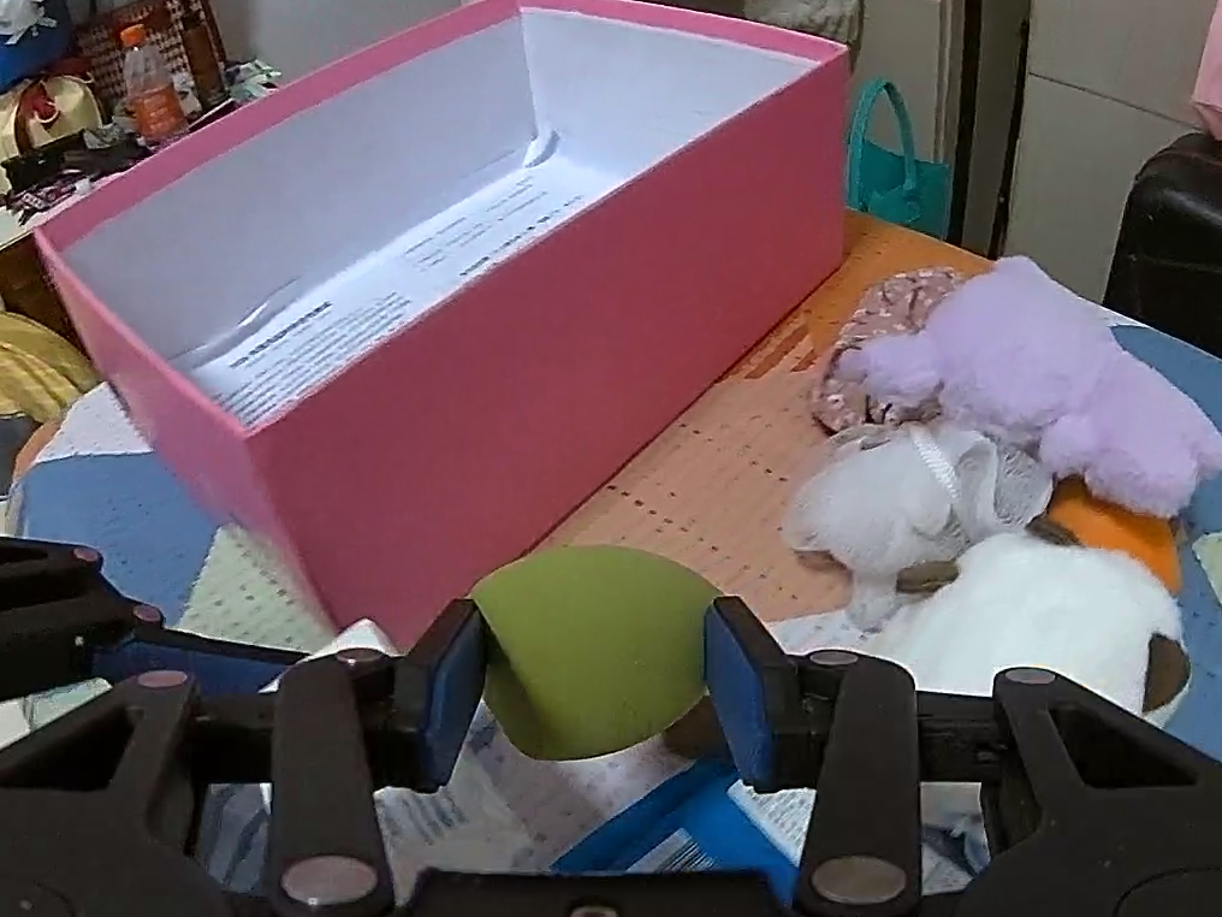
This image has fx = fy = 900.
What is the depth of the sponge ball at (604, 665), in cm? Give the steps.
True size: about 3.5 cm
Endpoints: (588, 546), (617, 753)
Size in the image = sqrt((617 - 588)^2 + (753 - 546)^2) = 209 px
Distance = focal length * true size / size in the image = 900 * 3.5 / 209 = 15.1 cm
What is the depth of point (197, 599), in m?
0.299
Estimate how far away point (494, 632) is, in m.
0.141
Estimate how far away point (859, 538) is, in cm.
25.0
